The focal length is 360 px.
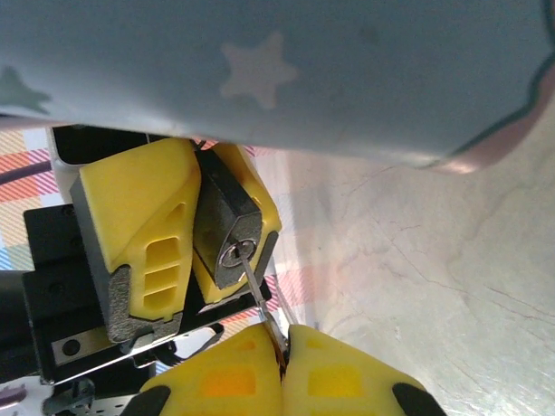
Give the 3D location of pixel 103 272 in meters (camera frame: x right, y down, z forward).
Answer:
(-0.048, 0.018, 0.097)

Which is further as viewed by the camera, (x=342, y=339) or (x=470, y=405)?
(x=342, y=339)

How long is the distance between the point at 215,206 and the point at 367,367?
0.053m

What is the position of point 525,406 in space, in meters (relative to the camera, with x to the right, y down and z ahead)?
(0.075, 0.060, 0.107)

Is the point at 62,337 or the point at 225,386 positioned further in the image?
the point at 62,337

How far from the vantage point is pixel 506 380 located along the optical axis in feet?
0.371

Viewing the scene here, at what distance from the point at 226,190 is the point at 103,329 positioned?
0.084 metres

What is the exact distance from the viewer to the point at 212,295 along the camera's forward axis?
130mm

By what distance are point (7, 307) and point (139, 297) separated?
0.127 meters

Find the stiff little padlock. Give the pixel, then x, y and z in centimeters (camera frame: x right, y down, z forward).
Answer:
(223, 222), at (-1.4, 0.4, 9.4)

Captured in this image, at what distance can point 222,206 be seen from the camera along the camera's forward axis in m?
0.093

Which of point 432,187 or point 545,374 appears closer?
point 545,374

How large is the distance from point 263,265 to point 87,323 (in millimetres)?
70

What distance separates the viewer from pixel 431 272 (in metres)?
0.145

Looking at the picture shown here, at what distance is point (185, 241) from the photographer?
4.11 inches

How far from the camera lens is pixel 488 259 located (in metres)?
0.111

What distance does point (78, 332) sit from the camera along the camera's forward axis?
0.428ft

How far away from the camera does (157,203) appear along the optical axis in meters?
0.092
